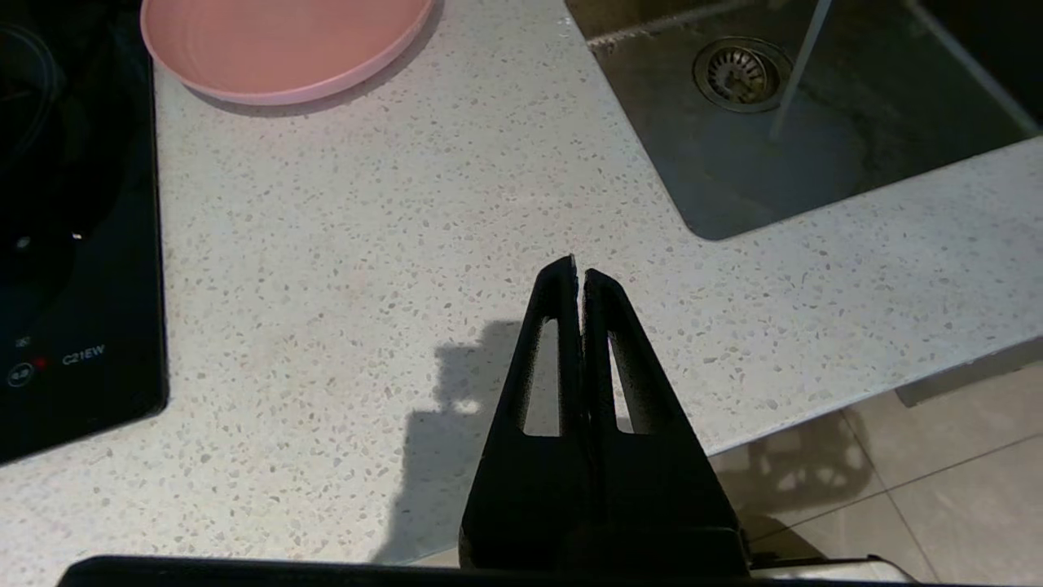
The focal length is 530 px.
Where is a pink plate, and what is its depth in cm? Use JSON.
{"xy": [286, 41], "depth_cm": 36.3}
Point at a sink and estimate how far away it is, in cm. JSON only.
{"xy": [856, 162], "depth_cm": 56.4}
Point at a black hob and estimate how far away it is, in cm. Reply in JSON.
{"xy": [72, 228], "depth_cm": 30.6}
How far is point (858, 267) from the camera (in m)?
0.282
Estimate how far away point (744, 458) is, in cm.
102.6
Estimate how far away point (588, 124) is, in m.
0.328
